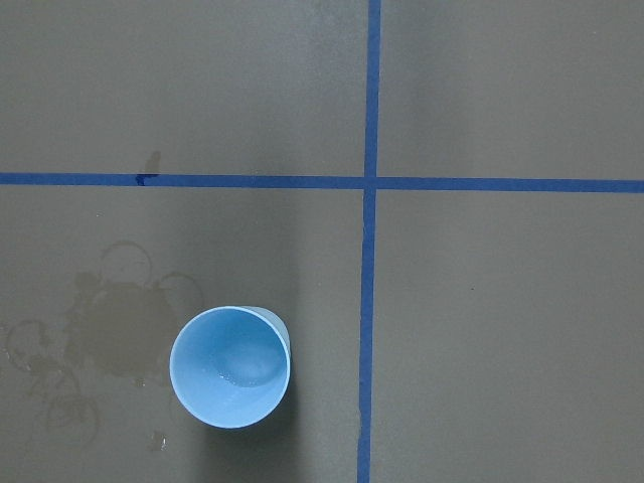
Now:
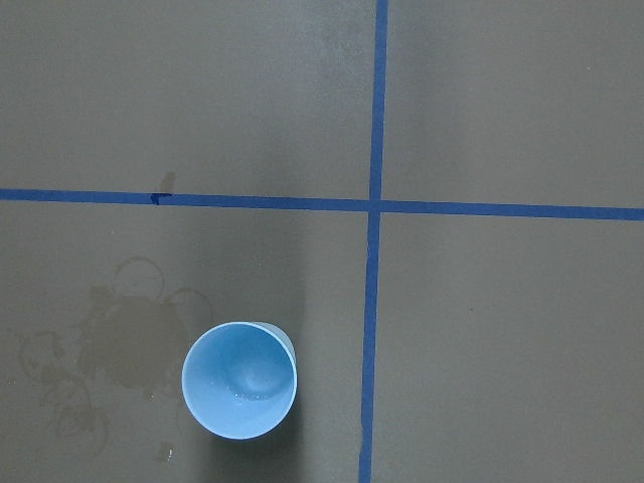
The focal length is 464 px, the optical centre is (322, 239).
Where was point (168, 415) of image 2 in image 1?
[160, 403]
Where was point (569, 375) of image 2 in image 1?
[574, 356]
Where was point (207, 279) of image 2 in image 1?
[197, 262]
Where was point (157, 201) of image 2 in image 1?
[142, 182]
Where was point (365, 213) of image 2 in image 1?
[361, 191]
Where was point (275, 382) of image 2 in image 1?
[268, 368]
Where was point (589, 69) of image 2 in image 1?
[595, 34]
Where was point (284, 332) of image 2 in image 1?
[277, 316]
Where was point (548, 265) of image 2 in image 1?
[553, 241]
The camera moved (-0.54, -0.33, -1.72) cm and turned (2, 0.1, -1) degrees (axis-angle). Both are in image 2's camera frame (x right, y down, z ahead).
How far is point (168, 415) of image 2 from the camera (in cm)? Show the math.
Same point in image 1: (160, 403)
Lens distortion: small
Without the rotation = (160, 403) rotated by (-2, -0.1, 1) degrees = (154, 419)
Parallax in x = 154 - 168 = -14 px
Pixels from centre = 154 - 322 = -168 px
Depth = (focal length × move right - pixels from centre × move ahead) / parallax = (464 × (-0.54) - (-168) × (-1.72)) / (-14) = (-250.56 - 288.96) / (-14) = -539.52 / (-14) = 38.5 cm
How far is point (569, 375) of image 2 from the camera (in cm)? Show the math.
Same point in image 1: (574, 356)
Lens distortion: small
Without the rotation = (574, 356) rotated by (-2, -0.1, 1) degrees = (573, 378)
Parallax in x = 573 - 569 = 4 px, too small to triangulate
Estimated depth ≈ 37.7 cm
